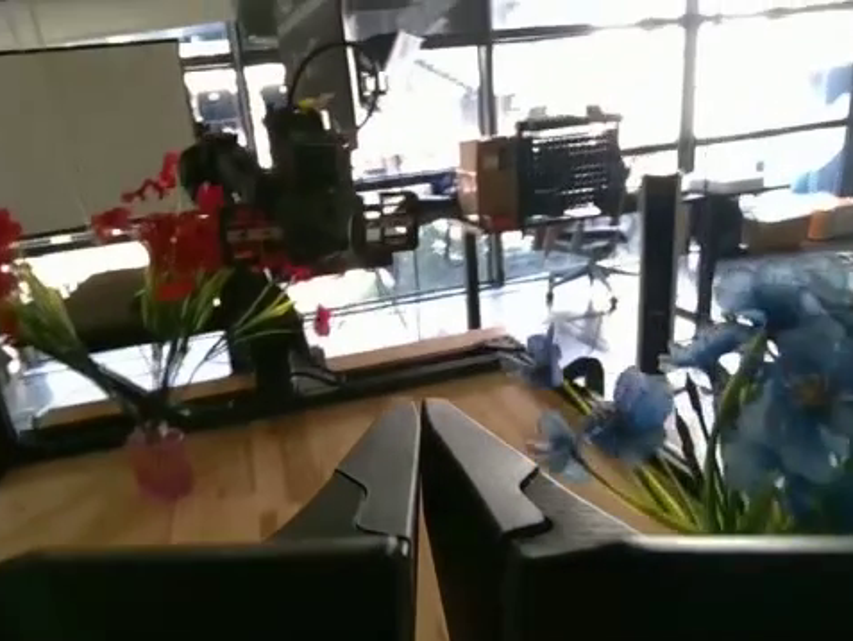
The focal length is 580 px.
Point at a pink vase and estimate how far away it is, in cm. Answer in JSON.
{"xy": [158, 453], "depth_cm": 63.2}
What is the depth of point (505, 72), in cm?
371.5
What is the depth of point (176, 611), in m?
0.04
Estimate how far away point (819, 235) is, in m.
4.37
